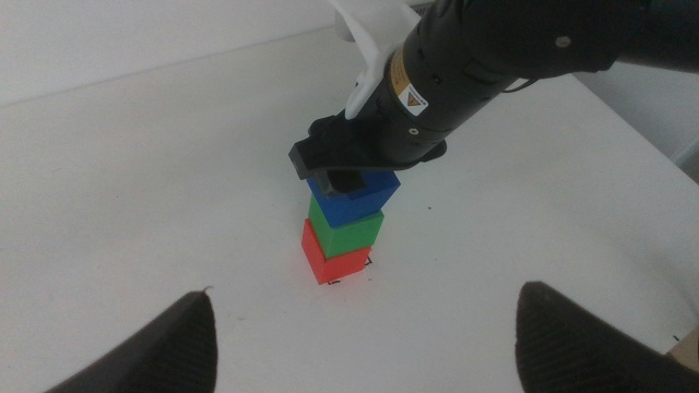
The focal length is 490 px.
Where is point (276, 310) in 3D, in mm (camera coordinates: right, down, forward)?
(-74, 106, 467)

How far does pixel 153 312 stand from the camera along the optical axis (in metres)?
0.451

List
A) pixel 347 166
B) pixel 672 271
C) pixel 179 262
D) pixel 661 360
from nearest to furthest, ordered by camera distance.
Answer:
pixel 661 360 < pixel 347 166 < pixel 179 262 < pixel 672 271

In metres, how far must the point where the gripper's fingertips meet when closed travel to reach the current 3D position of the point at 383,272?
0.390

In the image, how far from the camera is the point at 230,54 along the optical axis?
0.666 m

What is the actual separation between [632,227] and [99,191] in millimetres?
596

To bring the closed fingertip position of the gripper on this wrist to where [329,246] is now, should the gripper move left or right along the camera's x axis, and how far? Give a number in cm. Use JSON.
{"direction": "left", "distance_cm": 2.6}

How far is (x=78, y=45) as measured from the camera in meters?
0.556

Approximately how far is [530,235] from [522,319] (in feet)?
1.545

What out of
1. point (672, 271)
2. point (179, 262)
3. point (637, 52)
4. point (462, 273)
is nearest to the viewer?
point (637, 52)

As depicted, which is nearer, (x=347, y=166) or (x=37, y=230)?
(x=347, y=166)

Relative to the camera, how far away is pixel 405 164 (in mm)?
311

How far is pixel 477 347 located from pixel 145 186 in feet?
1.242

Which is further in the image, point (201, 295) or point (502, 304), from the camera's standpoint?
point (502, 304)

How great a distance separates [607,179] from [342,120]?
1.464 feet

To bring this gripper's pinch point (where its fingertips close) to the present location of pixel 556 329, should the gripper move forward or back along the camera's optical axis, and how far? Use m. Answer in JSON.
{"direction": "back", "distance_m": 0.021}

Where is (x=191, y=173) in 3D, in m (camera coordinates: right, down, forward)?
(-0.180, -0.029, 0.547)

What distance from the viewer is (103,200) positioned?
51.2 cm

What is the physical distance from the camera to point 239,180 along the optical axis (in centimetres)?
54.9

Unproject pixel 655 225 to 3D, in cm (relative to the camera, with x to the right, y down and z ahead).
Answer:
(35.7, 3.1, 58.9)

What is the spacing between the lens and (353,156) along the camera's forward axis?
0.309 m

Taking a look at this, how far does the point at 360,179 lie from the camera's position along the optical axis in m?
0.354

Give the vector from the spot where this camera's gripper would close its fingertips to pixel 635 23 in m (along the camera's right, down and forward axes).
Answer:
(0.094, -0.090, 0.055)

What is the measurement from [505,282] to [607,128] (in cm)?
30.4

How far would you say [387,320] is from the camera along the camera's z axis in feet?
1.562

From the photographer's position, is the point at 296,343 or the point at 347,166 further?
the point at 296,343

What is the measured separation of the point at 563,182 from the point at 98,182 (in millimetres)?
531
